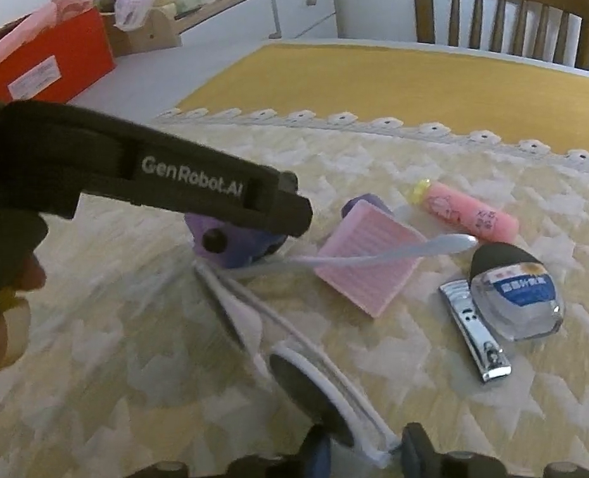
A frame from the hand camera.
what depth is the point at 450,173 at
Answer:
11.0 inches
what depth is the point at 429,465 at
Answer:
3.6 inches
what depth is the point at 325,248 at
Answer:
8.7 inches
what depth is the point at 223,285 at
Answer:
8.7 inches
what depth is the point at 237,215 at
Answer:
5.4 inches
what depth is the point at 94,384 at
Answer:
8.2 inches
